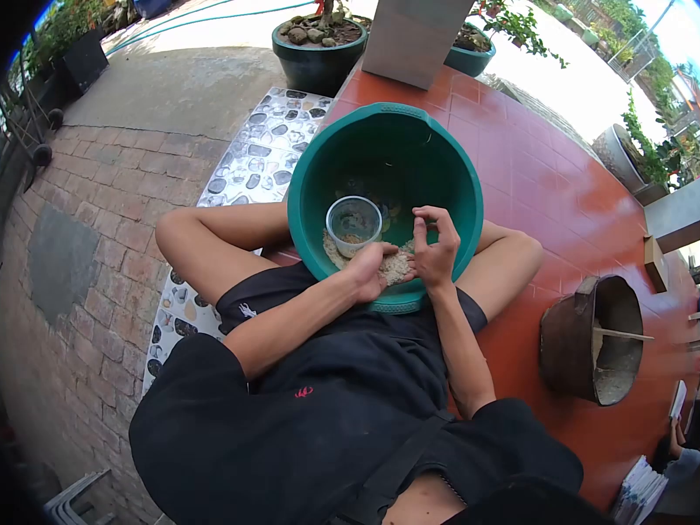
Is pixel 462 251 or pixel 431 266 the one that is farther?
pixel 462 251

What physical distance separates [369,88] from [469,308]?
770mm

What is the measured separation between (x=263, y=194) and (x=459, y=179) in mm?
563

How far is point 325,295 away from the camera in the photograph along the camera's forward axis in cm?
38.4

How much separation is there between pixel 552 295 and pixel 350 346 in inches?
25.66

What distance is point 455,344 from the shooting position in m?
0.409

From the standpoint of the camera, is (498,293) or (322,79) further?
(322,79)

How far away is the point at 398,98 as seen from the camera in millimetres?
782

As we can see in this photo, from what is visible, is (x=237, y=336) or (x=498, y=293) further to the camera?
(x=498, y=293)

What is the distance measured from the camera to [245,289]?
1.477 ft

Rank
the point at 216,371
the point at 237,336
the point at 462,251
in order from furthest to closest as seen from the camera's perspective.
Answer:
the point at 462,251, the point at 237,336, the point at 216,371

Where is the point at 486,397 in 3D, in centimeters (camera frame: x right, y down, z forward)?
(22.5, 23.1, 37.2)

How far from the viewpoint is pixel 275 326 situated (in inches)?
14.54

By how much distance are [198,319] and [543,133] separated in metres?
1.423

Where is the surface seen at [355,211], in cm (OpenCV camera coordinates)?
(1.2, -10.7, 56.0)

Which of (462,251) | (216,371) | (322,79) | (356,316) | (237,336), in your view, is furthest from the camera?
(322,79)

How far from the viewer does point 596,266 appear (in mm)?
729

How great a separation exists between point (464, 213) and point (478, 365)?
27.9 cm

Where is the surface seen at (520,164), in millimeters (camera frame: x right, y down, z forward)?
(583, -343, 749)

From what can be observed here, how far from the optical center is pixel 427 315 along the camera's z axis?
1.520ft

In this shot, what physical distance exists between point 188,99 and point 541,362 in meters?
1.683

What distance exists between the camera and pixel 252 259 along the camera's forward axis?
0.492 m

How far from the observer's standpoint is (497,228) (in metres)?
0.547
